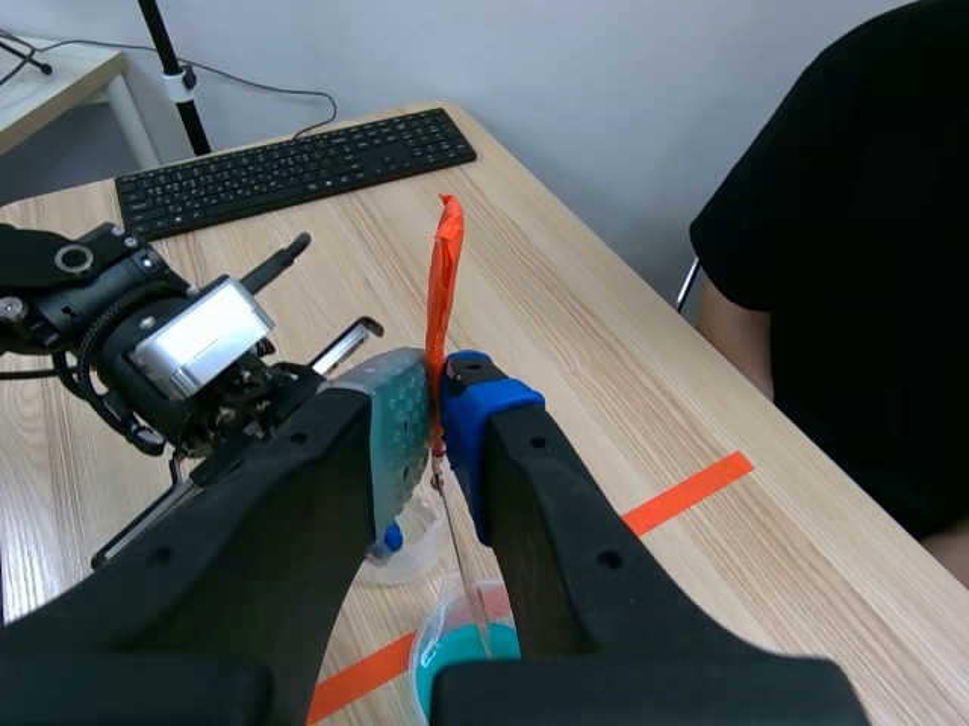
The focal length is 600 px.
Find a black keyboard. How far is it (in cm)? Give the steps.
Location: (288, 161)
Endpoints: (121, 212), (460, 133)
Span in pixels = √((460 - 121)² + (212 - 133)²) = 348 px
True span ≈ 41.8 cm
Distance from the camera = focal length · true span / span in pixels = 600 · 41.8 / 348 = 72.1 cm
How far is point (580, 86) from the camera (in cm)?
80.9
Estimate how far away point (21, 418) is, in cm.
50.0
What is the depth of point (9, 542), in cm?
43.3
